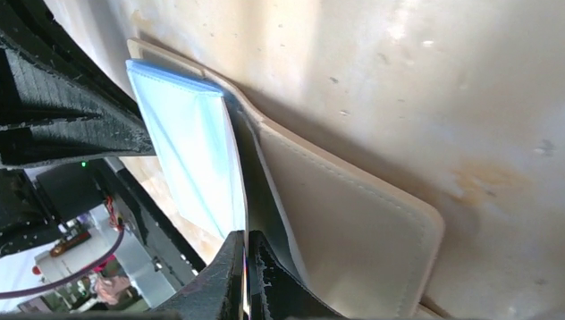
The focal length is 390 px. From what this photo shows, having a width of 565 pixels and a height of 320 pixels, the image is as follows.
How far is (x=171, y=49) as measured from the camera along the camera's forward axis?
0.533 feet

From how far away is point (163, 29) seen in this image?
15.9 cm

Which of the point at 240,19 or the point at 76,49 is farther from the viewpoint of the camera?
the point at 76,49

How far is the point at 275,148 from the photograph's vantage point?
0.126 meters

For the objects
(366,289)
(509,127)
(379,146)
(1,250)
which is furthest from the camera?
(1,250)

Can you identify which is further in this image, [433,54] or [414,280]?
[414,280]

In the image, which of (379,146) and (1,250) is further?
(1,250)

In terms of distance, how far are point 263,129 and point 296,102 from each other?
0.054 feet

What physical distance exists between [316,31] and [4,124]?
0.529 ft

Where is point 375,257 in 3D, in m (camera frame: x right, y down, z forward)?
(0.027, 0.028, 0.111)

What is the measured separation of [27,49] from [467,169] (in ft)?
0.573

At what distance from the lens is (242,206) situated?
14.2cm

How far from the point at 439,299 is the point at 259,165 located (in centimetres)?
7.0

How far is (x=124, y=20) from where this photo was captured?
0.187m

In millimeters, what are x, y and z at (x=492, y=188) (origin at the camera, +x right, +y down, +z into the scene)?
(42, 6, 79)

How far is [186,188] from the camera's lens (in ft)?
0.633

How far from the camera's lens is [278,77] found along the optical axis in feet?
0.379

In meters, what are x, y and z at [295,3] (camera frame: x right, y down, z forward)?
(0.003, -0.038, 0.097)

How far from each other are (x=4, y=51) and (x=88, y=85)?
36 millimetres

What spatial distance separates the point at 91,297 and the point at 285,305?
3.620 meters

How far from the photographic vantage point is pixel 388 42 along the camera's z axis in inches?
3.24

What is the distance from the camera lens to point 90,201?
42.2 cm

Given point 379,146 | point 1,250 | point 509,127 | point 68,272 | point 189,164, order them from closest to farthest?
point 509,127
point 379,146
point 189,164
point 1,250
point 68,272
